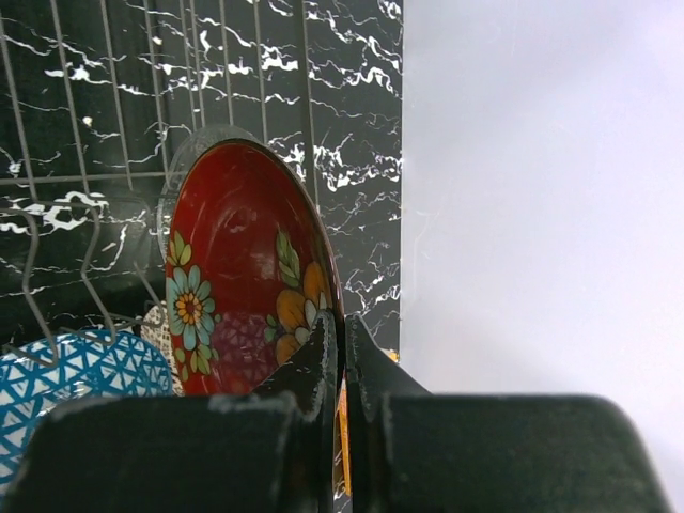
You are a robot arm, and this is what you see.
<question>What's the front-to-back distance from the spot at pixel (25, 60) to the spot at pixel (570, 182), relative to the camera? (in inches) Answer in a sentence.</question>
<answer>Measured from the camera, the spot at pixel (570, 182) sits behind the spot at pixel (25, 60) by 12.3 inches.</answer>
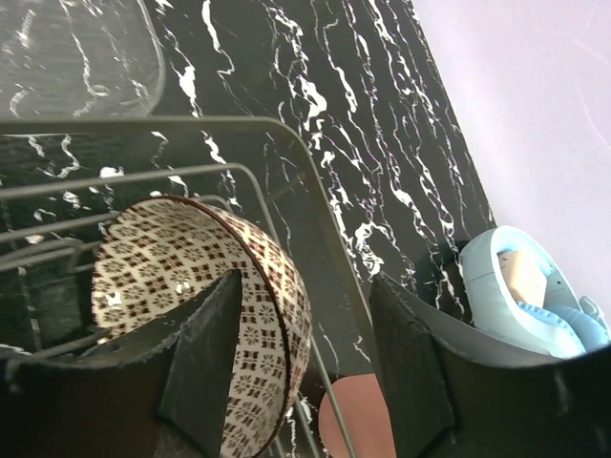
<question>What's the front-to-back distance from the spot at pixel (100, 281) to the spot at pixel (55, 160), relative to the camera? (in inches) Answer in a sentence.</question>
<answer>Measured from the camera, the spot at pixel (55, 160) sits behind the spot at pixel (100, 281) by 1.5 inches.</answer>
